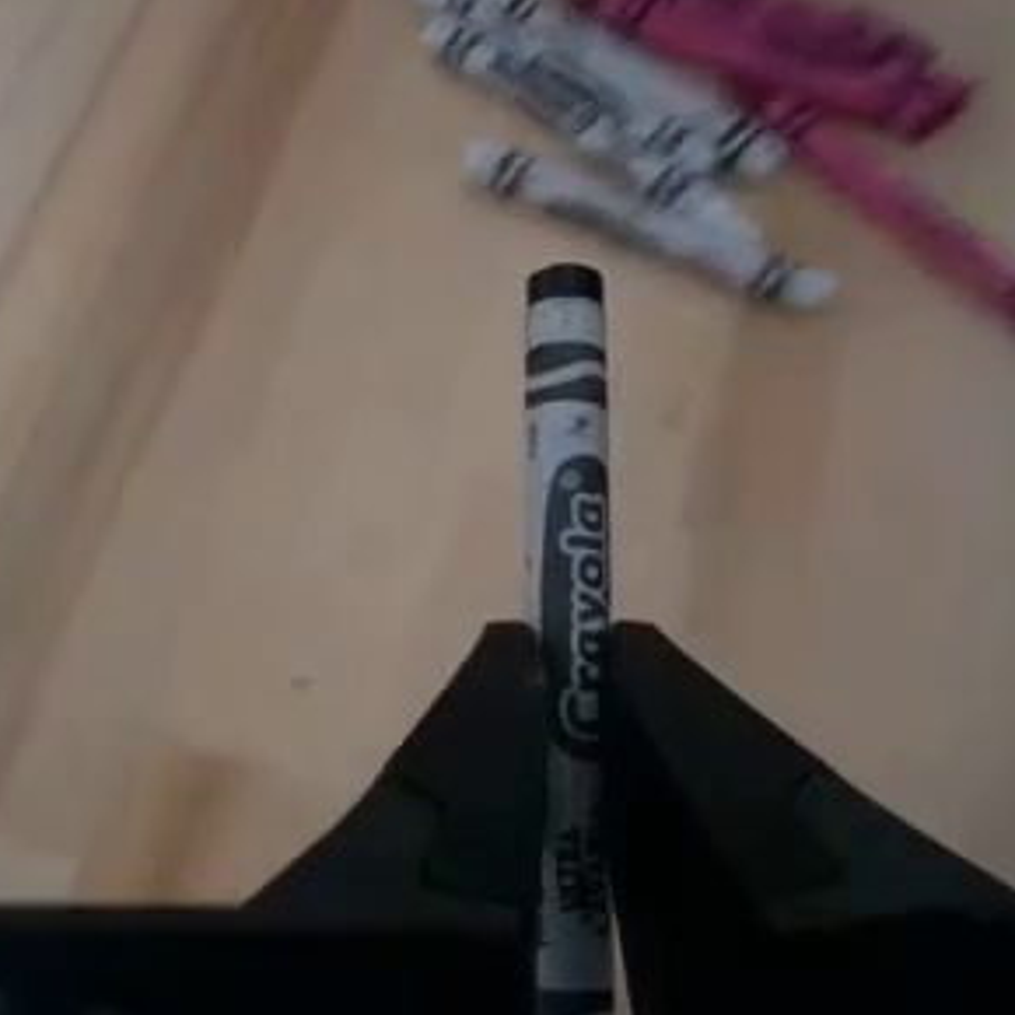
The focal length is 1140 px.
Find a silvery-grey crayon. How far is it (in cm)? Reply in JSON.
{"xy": [509, 176], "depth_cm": 24.6}
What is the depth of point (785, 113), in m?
0.246
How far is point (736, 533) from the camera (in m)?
0.220
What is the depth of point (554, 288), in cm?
10.7
